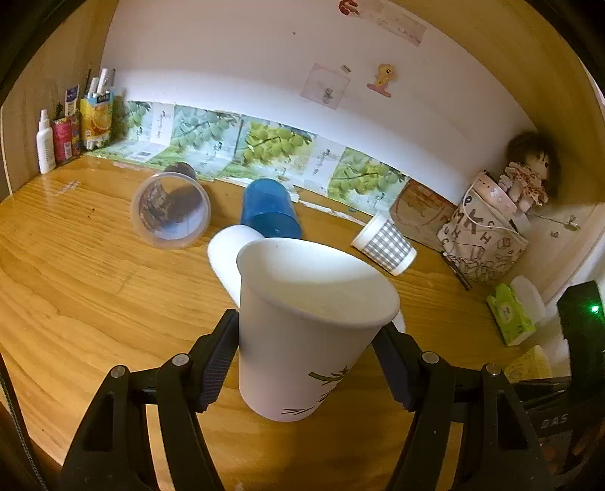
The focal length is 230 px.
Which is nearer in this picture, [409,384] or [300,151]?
[409,384]

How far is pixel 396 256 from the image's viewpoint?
315 millimetres

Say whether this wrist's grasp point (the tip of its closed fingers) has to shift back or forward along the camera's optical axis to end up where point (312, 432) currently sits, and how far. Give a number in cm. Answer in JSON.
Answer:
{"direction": "forward", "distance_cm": 2.2}

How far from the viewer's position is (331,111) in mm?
380

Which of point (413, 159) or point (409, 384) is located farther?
point (413, 159)

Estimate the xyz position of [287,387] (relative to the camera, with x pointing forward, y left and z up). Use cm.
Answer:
(9.5, 0.7, -6.3)

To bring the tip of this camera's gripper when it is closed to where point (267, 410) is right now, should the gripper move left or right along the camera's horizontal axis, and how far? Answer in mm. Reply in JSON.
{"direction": "left", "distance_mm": 20}

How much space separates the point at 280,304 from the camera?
74 millimetres

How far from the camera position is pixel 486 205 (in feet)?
1.24

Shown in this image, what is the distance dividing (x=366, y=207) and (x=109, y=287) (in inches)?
19.03

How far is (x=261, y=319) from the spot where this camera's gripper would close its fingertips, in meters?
0.05

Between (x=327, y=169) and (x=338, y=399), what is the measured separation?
16.40 inches

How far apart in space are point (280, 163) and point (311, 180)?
0.244 ft

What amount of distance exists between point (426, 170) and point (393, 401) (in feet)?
1.50

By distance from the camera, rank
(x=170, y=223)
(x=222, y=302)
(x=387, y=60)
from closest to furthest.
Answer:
1. (x=222, y=302)
2. (x=170, y=223)
3. (x=387, y=60)

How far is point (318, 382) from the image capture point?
0.09 m

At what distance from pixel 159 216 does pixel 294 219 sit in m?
0.17

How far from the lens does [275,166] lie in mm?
461

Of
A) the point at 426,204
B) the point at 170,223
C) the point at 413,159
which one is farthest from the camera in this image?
the point at 426,204

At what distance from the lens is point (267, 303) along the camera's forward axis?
7.7 cm

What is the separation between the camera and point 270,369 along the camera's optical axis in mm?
92

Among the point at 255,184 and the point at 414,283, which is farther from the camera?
the point at 414,283

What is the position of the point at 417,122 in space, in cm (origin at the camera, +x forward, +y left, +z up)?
(37.6, -23.1, 26.2)

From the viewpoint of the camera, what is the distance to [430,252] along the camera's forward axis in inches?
18.28

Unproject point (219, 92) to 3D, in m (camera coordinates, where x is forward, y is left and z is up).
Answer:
(0.351, 0.161, 0.309)

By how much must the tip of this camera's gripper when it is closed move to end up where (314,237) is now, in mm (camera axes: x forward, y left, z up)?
(217, -17, 57)

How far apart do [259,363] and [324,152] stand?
1.408ft
